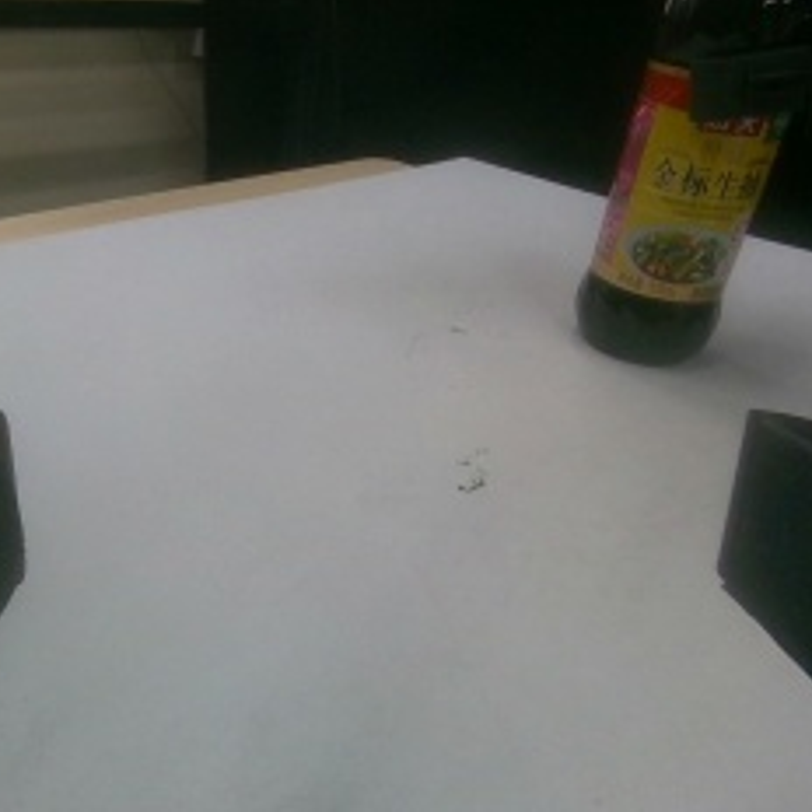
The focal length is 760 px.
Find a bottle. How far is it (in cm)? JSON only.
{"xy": [694, 166], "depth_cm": 32.1}
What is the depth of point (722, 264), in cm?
34.1
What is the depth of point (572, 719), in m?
0.190
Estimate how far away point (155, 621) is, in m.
0.207
